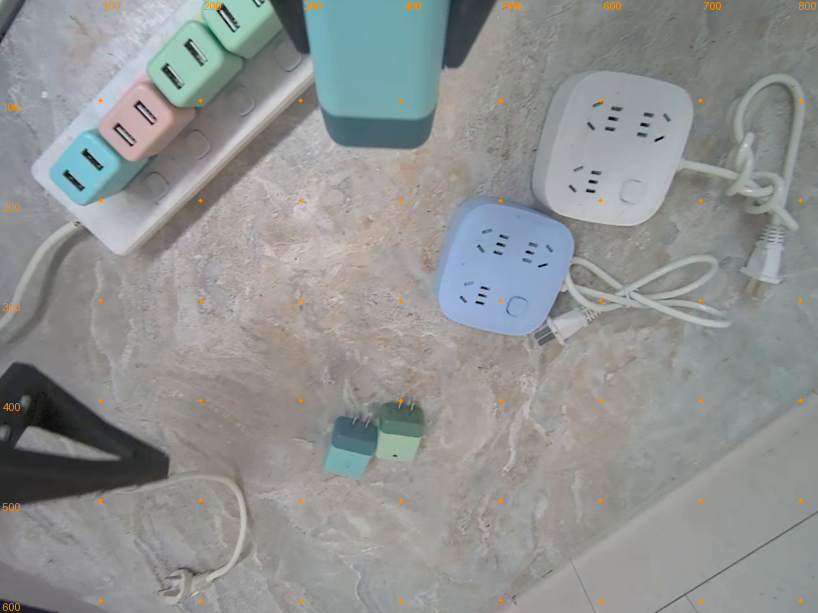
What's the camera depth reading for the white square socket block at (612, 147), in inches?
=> 11.9
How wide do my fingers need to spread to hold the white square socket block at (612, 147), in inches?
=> 4.1
